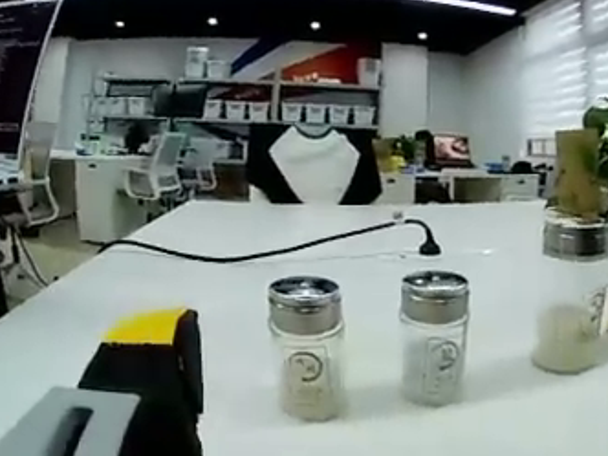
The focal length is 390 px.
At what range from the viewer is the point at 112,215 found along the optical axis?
3135mm

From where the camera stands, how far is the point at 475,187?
338.3cm

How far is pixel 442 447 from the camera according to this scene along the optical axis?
192mm

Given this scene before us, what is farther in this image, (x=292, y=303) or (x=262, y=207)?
(x=262, y=207)

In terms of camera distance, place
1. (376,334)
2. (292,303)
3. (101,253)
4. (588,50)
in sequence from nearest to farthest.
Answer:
(292,303) < (376,334) < (101,253) < (588,50)

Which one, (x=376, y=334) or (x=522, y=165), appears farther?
(x=522, y=165)

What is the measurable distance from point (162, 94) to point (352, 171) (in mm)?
3080

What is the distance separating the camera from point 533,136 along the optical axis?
3.598m

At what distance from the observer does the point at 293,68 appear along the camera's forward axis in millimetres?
5128

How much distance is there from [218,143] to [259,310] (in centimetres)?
468.0

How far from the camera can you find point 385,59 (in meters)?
4.993

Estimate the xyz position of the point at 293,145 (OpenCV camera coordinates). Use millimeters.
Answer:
(-37, -272, 1270)

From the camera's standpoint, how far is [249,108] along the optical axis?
5.093 metres

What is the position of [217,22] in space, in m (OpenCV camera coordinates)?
(-1.442, -2.857, 4.999)

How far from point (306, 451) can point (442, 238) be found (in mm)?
599

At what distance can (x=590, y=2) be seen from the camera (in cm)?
229.0

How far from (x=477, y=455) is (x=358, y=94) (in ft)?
17.256

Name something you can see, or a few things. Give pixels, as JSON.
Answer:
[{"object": "black cable", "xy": [273, 251]}]
